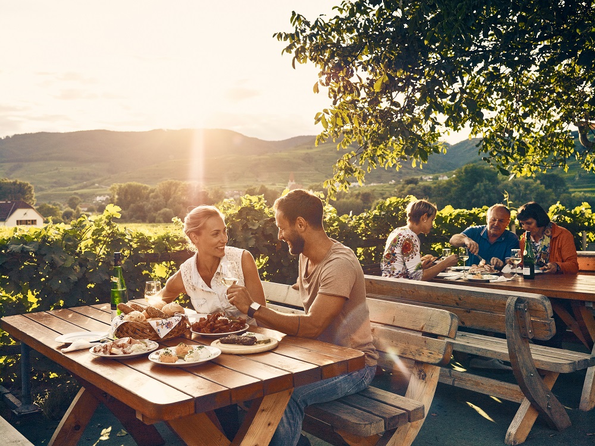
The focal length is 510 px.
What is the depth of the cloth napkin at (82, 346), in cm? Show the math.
Endpoints: (61, 349), (99, 342)
Real size ≈ 18.9 cm
Apparent size = √((99 - 61)² + (349 - 342)²) = 39 px
Distance from the camera = focal length · real size / apparent size = 510 · 18.9 / 39 = 247.2 cm
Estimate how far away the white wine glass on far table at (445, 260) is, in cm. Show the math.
Endpoints: (445, 248), (445, 269)
Real size ≈ 23.4 cm
Apparent size = 269 - 248 = 21 px
Distance from the camera = focal length · real size / apparent size = 510 · 23.4 / 21 = 568.3 cm
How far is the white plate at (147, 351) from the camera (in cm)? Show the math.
Endpoints: (89, 352), (158, 345)
Real size ≈ 31.4 cm
Apparent size = √((158 - 89)² + (352 - 345)²) = 69 px
Distance from the camera = focal length · real size / apparent size = 510 · 31.4 / 69 = 232.1 cm
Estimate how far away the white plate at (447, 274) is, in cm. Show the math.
Endpoints: (437, 274), (461, 275)
Real size ≈ 25.1 cm
Apparent size = √((461 - 437)² + (275 - 274)²) = 24 px
Distance from the camera = focal length · real size / apparent size = 510 · 25.1 / 24 = 533.4 cm
